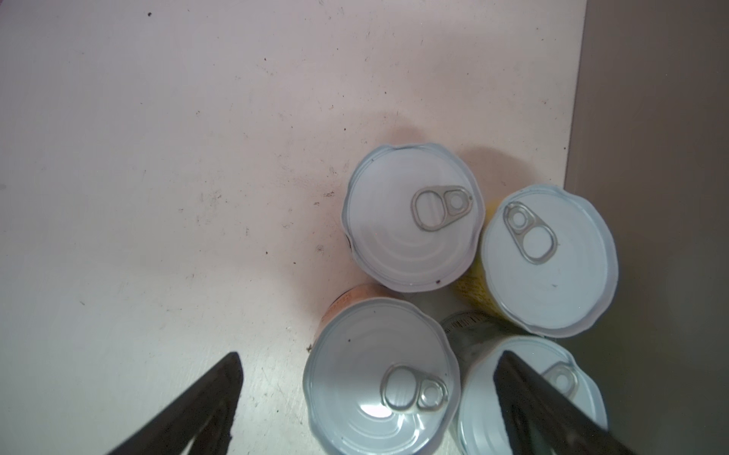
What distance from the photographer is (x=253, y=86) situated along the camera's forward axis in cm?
19.7

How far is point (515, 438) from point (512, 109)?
0.21 metres

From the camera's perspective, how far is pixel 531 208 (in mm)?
137

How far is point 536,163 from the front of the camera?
0.21 m

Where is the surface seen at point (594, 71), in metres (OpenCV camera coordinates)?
(0.181, -0.113, 0.202)

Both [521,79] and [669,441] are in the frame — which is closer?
[669,441]

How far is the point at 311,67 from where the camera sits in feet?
0.66

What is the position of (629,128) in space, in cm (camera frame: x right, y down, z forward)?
(17.0, -5.7, 16.5)

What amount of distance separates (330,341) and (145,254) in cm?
15.1

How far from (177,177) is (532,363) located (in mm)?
247

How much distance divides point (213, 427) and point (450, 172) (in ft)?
0.45

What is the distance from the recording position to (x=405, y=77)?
207mm

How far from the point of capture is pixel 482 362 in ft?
0.41

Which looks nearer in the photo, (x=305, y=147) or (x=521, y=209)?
(x=521, y=209)

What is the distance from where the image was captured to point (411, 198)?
0.13 meters

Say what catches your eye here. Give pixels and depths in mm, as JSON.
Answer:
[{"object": "barcode-labelled tin", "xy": [484, 402], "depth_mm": 125}, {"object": "orange-labelled tin", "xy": [381, 378], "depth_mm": 122}]

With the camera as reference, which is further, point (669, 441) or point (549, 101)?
point (549, 101)

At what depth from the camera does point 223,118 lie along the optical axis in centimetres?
19.2
